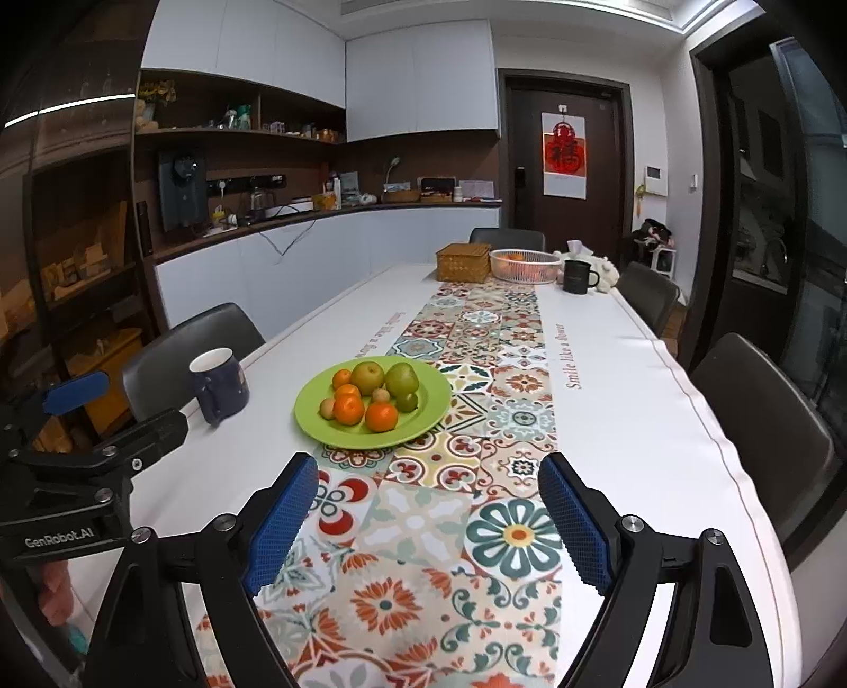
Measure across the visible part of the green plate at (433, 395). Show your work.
Real size ~ 21.7 cm
Opposite edges: (293, 411), (451, 394)
Apparent size = sqrt((451 - 293)**2 + (411 - 394)**2) = 159 px
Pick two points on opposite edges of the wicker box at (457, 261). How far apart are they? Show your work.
Real size ~ 17.1 cm
Opposite edges: (437, 261), (490, 263)
Apparent size = sqrt((490 - 437)**2 + (263 - 261)**2) = 53 px
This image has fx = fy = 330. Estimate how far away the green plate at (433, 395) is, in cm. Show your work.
Depth = focal length * real size / apparent size = 330 * 21.7 / 159 = 45.0 cm
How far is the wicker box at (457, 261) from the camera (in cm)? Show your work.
Depth = focal length * real size / apparent size = 330 * 17.1 / 53 = 106.5 cm
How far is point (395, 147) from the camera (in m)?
2.001
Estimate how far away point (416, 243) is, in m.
2.063
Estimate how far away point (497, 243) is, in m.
1.407
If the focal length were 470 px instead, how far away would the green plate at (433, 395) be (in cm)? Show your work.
Depth = focal length * real size / apparent size = 470 * 21.7 / 159 = 64.1 cm
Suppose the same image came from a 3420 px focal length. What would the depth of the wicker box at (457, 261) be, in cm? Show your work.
Depth = focal length * real size / apparent size = 3420 * 17.1 / 53 = 1103.4 cm
